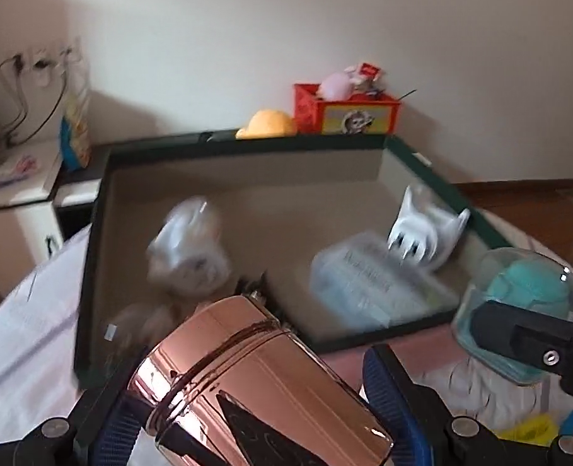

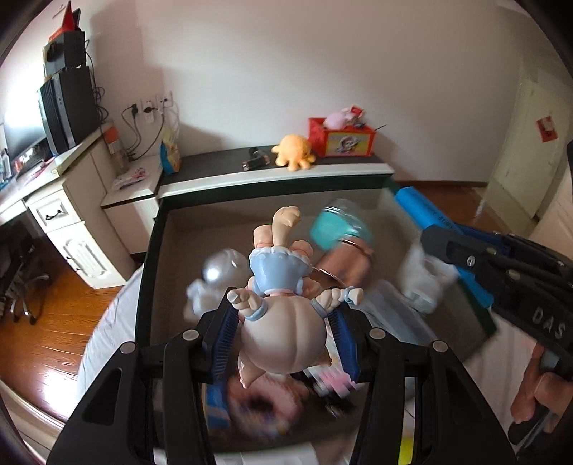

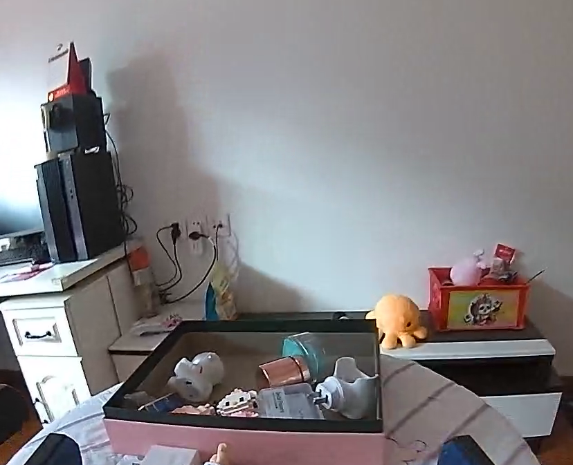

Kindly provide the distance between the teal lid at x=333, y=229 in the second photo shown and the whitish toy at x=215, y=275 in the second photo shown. 0.115 metres
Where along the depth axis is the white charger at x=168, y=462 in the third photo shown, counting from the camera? 0.345 metres
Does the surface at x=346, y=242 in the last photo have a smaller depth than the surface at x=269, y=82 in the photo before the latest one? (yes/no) no
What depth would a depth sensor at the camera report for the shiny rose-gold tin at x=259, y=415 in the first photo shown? 0.073 metres
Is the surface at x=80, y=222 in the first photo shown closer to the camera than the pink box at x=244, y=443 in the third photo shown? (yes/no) no
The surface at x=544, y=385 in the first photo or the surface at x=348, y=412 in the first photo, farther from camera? the surface at x=544, y=385 in the first photo
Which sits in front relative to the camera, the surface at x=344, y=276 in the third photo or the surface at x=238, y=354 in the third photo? the surface at x=238, y=354 in the third photo
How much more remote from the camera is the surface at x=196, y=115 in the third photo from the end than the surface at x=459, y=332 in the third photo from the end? 1.154 metres
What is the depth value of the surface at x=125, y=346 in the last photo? 1.336 metres
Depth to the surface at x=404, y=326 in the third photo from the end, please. 0.185 metres
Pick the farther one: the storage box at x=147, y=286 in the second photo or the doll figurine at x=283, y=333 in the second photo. the storage box
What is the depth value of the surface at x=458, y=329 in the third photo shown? 1.329 metres
